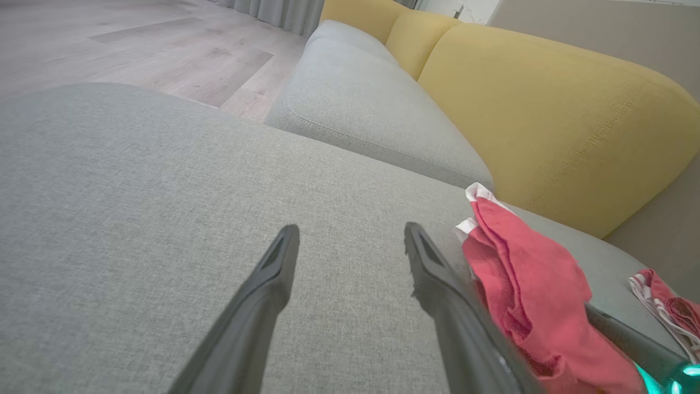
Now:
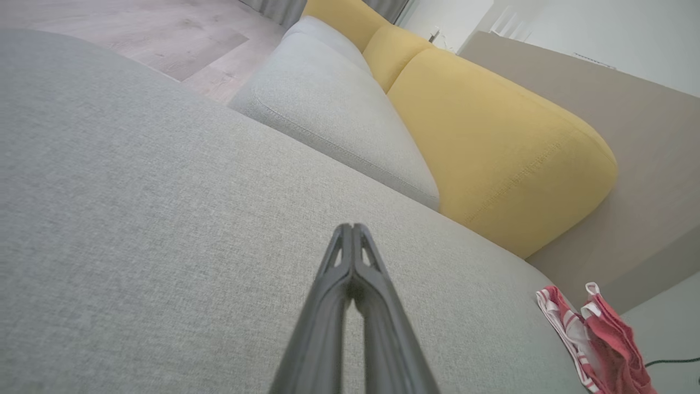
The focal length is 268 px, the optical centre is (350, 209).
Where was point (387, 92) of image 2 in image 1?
[417, 79]
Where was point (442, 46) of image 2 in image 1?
[470, 20]
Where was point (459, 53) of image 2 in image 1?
[490, 24]
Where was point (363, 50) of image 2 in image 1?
[385, 42]
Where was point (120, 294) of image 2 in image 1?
[184, 339]
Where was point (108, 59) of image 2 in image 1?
[148, 98]
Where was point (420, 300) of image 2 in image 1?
hidden
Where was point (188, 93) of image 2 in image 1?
[226, 118]
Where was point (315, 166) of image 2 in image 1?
[358, 170]
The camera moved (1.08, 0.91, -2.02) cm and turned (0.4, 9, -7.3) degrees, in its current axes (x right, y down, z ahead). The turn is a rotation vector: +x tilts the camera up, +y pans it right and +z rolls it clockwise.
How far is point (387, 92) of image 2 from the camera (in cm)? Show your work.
In image 1: (417, 79)
Lens distortion: small
With the camera's turn undone = (417, 79) rotated by (-0.4, -9, 7.3) degrees = (389, 92)
Shift in x = 389 - 387 = 2 px, too small to triangulate
Depth by eye ~ 158.3 cm
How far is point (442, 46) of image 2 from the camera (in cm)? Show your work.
In image 1: (470, 20)
Lens distortion: small
With the camera's turn undone = (470, 20) rotated by (-0.4, -9, 7.3) degrees = (443, 47)
Shift in x = 443 - 442 = 1 px, too small to triangulate
Depth by eye ~ 186.4 cm
